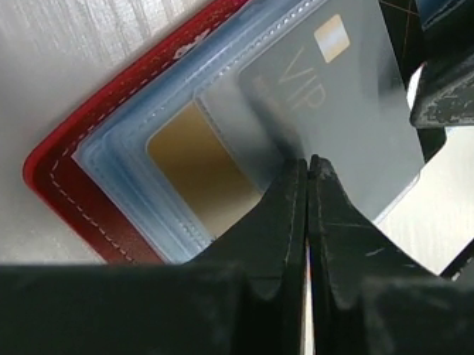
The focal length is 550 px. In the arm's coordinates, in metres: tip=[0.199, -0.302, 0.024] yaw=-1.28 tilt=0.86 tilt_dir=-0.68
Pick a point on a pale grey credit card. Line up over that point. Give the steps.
Pale grey credit card: at (327, 94)
Going straight down, the gripper lands at: (275, 154)
Error right in the image ≈ 0.007 m
Error up in the image ≈ 0.021 m
Image right, in the arm's axes = (cos(yaw), sin(yaw)) = (cos(-1.28), sin(-1.28)) = (0.287, -0.958)
Image up, in the arm's axes = (-sin(yaw), cos(yaw)) = (0.958, 0.287)
Move = error right × image right + error up × image up = 0.007 × (0.287, -0.958) + 0.021 × (0.958, 0.287) = (0.022, -0.001) m
New position = tip + move = (0.199, -0.302) + (0.022, -0.001) = (0.221, -0.303) m
Distance to move = √(0.022² + (-0.001)²) = 0.022 m
Lined up already (within 0.02 m)? 0.022 ≥ 0.02, so no
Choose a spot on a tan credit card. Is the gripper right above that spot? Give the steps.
Tan credit card: at (186, 149)
Going straight down, the gripper lands at: (275, 154)
Error right in the image ≈ -0.034 m
Error up in the image ≈ 0.019 m
Image right, in the arm's axes = (cos(yaw), sin(yaw)) = (cos(-1.28), sin(-1.28)) = (0.287, -0.958)
Image up, in the arm's axes = (-sin(yaw), cos(yaw)) = (0.958, 0.287)
Move = error right × image right + error up × image up = -0.034 × (0.287, -0.958) + 0.019 × (0.958, 0.287) = (0.008, 0.038) m
New position = tip + move = (0.199, -0.302) + (0.008, 0.038) = (0.207, -0.264) m
Distance to move = √(0.008² + 0.038²) = 0.039 m
Lined up (within 0.02 m)? 0.039 ≥ 0.02, so no
